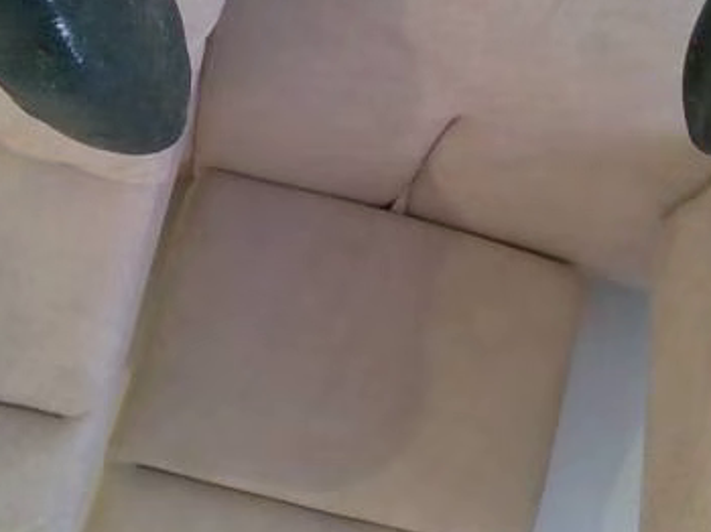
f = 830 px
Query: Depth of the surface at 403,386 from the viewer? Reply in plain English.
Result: Looking through the camera, the surface at 403,386 is about 1009 millimeters away.
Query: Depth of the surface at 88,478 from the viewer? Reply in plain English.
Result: The camera is separated from the surface at 88,478 by 872 millimeters.
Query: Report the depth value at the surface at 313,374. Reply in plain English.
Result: The estimated depth of the surface at 313,374 from the camera is 995 millimeters.
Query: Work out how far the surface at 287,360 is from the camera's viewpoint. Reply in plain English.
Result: The distance from the camera to the surface at 287,360 comes out to 994 millimeters.
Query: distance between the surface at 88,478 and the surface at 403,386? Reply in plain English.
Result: Taking depth into account, the surface at 88,478 and the surface at 403,386 are 369 millimeters apart.
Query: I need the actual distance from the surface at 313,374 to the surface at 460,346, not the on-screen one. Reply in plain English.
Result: The surface at 313,374 and the surface at 460,346 are 188 millimeters apart.
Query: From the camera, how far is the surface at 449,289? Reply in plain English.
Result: Looking through the camera, the surface at 449,289 is about 1057 millimeters away.
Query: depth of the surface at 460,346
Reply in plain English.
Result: The camera sees the surface at 460,346 at a depth of 1038 millimeters.
